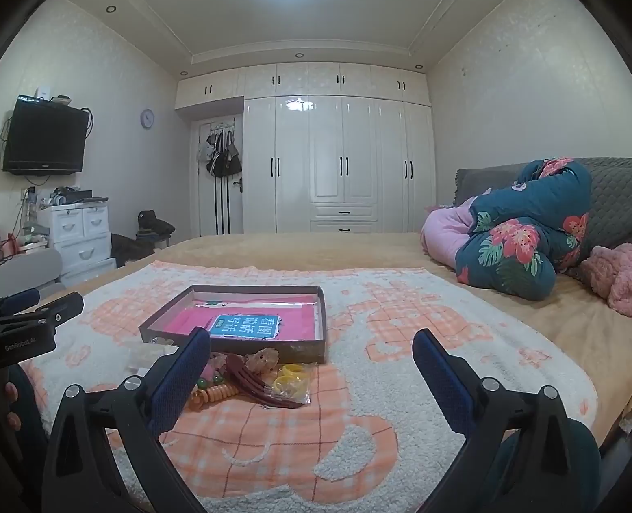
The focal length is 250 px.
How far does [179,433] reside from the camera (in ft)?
0.561

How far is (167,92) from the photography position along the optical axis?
225.4 centimetres

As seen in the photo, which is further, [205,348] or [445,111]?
[445,111]

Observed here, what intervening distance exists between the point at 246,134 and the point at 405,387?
3.067 metres

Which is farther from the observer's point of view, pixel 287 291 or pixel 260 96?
pixel 260 96

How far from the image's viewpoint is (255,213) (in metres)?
2.867

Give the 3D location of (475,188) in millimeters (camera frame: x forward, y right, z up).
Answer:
(1686, 1307, 560)

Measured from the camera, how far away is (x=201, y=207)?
3.352m

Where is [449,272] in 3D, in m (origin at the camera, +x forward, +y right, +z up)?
(0.792, 0.471, -0.054)

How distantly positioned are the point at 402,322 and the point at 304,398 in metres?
0.259

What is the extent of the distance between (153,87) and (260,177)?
1.840 m

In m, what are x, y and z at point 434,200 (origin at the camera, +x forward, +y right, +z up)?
(2.858, 1.503, 0.715)

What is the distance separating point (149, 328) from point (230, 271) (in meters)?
0.439

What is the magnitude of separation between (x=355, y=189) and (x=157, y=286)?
256.7cm

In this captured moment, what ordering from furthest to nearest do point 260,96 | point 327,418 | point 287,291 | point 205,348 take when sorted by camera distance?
point 260,96
point 287,291
point 327,418
point 205,348

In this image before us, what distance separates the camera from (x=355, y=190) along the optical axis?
2.841 meters

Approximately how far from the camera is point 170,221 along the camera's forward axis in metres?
2.801

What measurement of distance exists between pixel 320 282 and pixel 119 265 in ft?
5.407

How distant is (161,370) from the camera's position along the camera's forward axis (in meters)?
0.069

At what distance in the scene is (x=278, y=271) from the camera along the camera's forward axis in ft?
2.610

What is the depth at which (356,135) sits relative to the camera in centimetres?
270.9

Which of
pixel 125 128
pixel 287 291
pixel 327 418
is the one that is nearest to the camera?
pixel 327 418

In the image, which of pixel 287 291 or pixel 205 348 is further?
pixel 287 291
